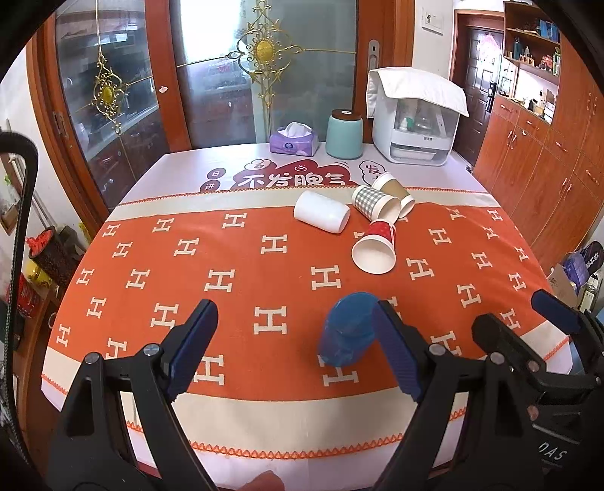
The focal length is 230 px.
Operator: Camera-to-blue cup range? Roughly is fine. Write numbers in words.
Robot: twenty-one centimetres
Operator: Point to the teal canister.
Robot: (344, 134)
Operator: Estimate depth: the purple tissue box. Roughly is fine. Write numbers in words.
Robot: sixty-six centimetres
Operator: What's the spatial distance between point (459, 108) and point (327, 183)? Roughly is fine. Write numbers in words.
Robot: forty-nine centimetres
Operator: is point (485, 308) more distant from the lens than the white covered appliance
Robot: nope
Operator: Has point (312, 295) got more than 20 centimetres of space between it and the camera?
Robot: yep
